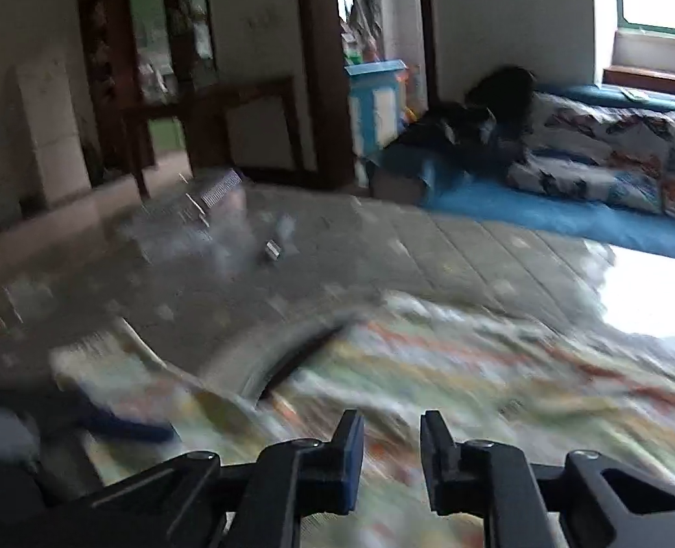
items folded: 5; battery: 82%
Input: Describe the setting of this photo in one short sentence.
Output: It is a room inside a home, with a blue-covered seat or bed against the far wall.
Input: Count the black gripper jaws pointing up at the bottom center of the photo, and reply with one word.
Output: Two
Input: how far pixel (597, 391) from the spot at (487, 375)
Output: 0.09 m
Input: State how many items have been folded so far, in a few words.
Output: 5 items folded
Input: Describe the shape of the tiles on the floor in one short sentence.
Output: The floor tiles are four-sided with straight edges.
